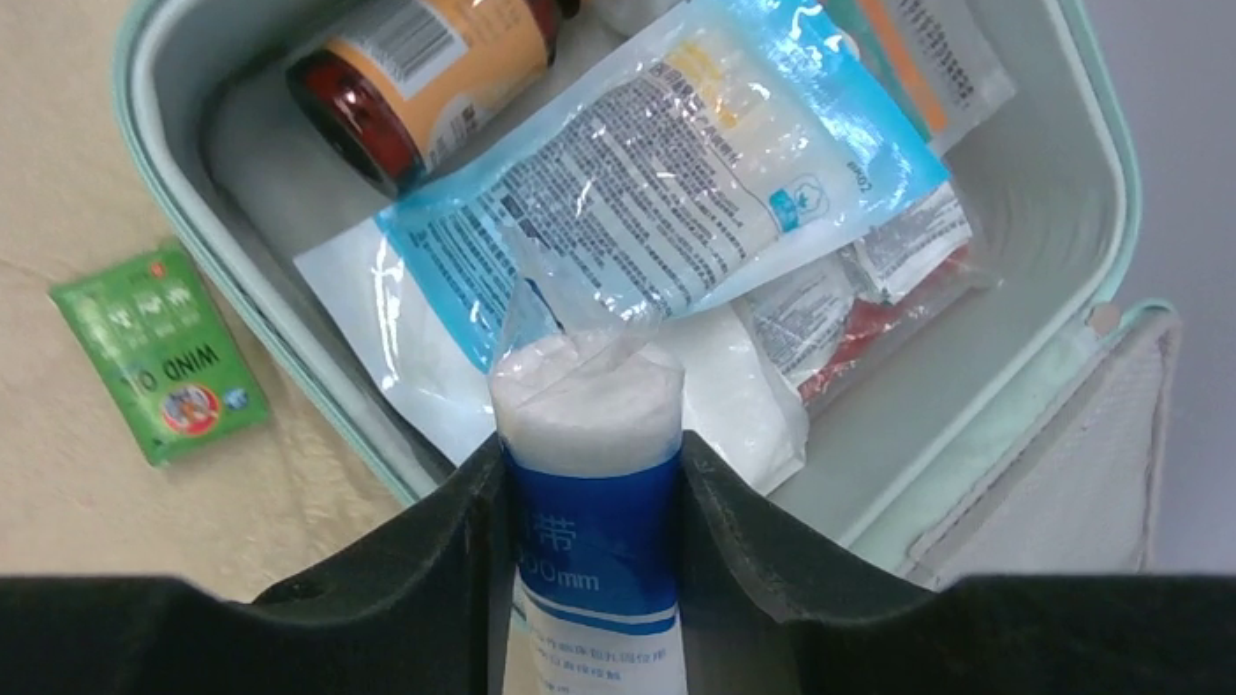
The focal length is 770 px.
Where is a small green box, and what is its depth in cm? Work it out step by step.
Location: (139, 310)
Opposite edges: (115, 266), (208, 440)
Span in the image = √((208 - 115)² + (440 - 266)²) = 197 px
True span ≈ 5.4 cm
Distance = focal length · true span / span in the image = 770 · 5.4 / 197 = 21.1 cm
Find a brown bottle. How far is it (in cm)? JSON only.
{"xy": [435, 53], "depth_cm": 20.0}
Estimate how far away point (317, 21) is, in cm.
21.0
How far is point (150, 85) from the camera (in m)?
0.154
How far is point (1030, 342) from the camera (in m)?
0.255
